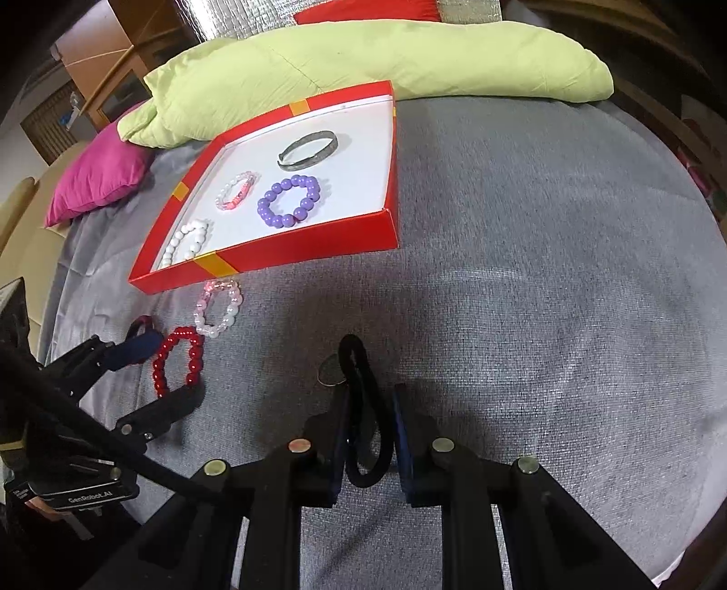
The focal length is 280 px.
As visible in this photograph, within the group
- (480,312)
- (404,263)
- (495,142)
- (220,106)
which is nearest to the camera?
(480,312)

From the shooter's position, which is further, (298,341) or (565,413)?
(298,341)

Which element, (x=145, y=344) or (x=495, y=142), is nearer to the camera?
(x=145, y=344)

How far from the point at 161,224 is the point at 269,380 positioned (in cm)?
25.1

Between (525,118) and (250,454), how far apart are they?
1.275ft

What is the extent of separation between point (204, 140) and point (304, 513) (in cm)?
53.4

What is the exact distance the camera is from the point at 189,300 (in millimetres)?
195

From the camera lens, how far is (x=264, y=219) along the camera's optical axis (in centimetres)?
19.4

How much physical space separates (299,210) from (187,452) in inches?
7.22

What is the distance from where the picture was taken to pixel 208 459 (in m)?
0.134

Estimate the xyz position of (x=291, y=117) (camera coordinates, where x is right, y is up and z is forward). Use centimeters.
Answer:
(-10.4, 27.4, 29.4)

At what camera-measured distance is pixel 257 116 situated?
0.289 meters

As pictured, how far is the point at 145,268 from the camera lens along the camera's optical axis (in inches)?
8.80

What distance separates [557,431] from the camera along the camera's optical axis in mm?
99

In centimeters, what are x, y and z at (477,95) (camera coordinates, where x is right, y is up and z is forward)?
(13.9, 28.7, 24.9)

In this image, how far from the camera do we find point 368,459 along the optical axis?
118 millimetres

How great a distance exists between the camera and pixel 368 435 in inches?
4.83

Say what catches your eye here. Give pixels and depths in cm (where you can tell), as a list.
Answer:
- grey cloth (522, 272): 13.7 cm
- light green cushion (363, 59)
- small metal ring (329, 374)
- black hair tie (363, 408)
